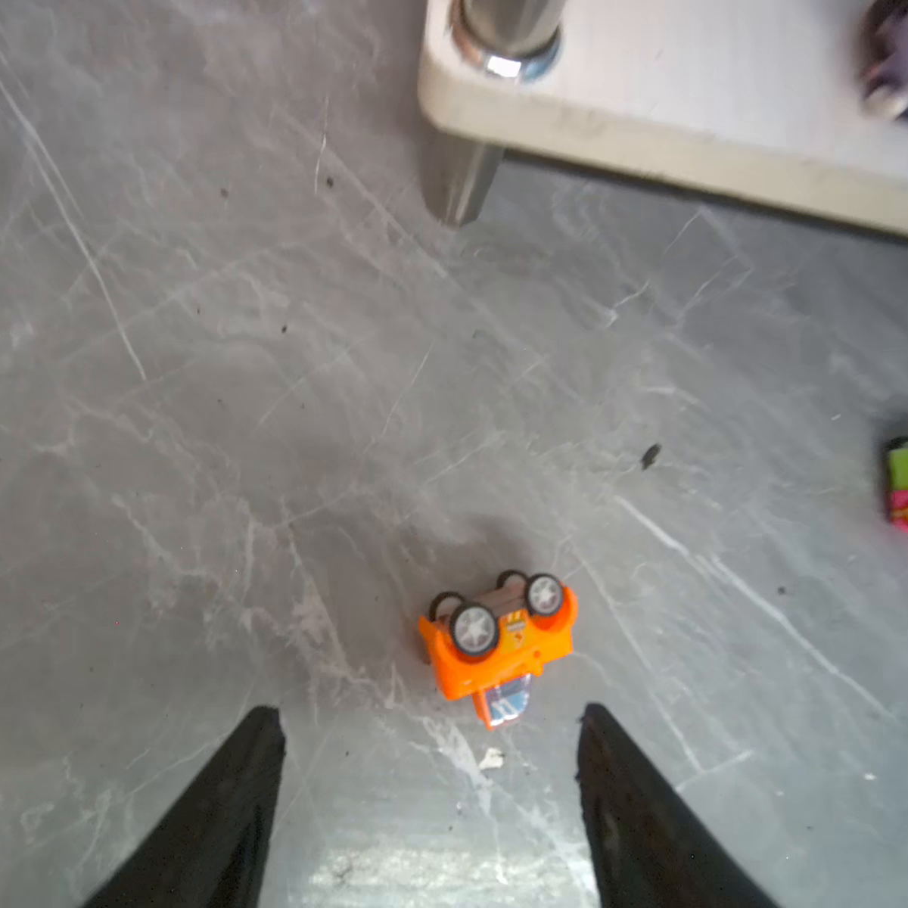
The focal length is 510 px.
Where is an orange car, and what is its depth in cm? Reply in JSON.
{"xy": [500, 635], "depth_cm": 13.9}
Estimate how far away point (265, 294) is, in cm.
17.7
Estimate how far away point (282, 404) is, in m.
0.170
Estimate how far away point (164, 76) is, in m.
0.188
